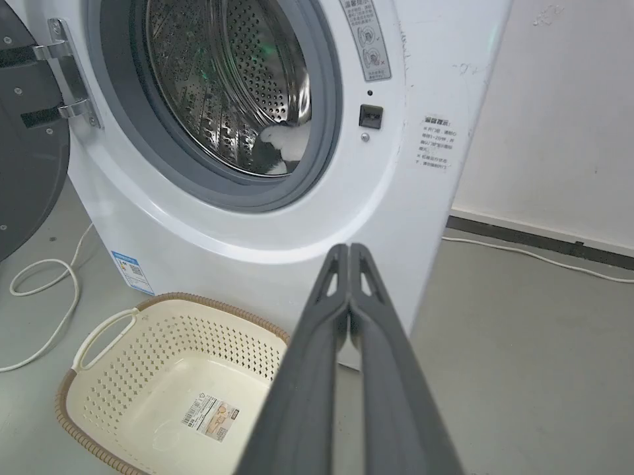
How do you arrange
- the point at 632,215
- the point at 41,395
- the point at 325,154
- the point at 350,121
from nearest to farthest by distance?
the point at 350,121, the point at 325,154, the point at 41,395, the point at 632,215

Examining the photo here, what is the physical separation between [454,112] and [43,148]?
0.51 meters

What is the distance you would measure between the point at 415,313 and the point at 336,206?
0.595ft

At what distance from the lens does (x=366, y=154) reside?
0.34 meters

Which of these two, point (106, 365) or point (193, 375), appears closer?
point (106, 365)

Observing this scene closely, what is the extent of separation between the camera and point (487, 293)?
74.5cm

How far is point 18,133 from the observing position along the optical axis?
42.0 centimetres

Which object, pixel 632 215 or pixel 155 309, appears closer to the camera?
pixel 155 309

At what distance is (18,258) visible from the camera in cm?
86.8

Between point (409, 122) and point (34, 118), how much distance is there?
1.544 feet

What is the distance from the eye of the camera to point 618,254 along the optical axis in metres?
0.76

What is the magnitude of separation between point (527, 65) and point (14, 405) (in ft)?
3.88

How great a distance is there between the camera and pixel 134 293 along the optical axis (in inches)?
30.24

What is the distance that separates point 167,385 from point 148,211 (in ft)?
1.03

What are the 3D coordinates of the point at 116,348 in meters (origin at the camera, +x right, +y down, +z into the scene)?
(-0.311, 0.172, 0.521)

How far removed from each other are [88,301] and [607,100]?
47.49 inches

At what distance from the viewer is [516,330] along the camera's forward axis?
668 mm

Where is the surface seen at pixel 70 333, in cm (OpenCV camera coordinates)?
(-50.7, 19.8, 69.2)

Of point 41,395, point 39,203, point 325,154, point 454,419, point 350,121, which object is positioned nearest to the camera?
point 350,121

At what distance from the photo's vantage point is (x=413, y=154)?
0.30 meters

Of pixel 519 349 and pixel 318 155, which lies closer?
pixel 318 155

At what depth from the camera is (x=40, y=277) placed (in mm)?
817

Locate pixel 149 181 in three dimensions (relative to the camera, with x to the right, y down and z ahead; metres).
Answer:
(-0.259, -0.087, 0.519)
